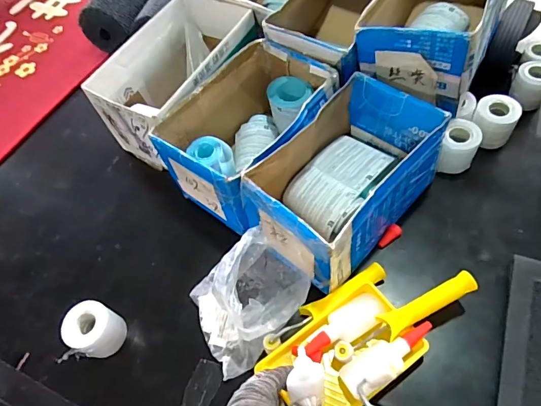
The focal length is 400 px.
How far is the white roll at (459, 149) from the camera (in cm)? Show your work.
Edges: (468, 120), (450, 174)
True size ≈ 9.2 cm
Size in the image = sqrt((468 - 450)^2 + (174 - 120)^2) = 57 px
Distance = focal length * true size / size in the image = 400 * 9.2 / 57 = 64.6 cm
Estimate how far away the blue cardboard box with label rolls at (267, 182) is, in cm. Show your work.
Edges: (404, 92), (273, 234)
True size ≈ 28.6 cm
Size in the image = sqrt((404 - 273)^2 + (234 - 92)^2) = 193 px
Distance = focal length * true size / size in the image = 400 * 28.6 / 193 = 59.3 cm
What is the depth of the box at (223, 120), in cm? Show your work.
Edges: (286, 48), (188, 199)
True size ≈ 29.4 cm
Size in the image = sqrt((286 - 188)^2 + (199 - 48)^2) = 180 px
Distance = focal length * true size / size in the image = 400 * 29.4 / 180 = 65.3 cm
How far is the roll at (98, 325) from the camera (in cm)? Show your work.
Edges: (60, 329), (127, 329)
True size ≈ 9.8 cm
Size in the image = 127 - 60 = 67 px
Distance = focal length * true size / size in the image = 400 * 9.8 / 67 = 58.5 cm
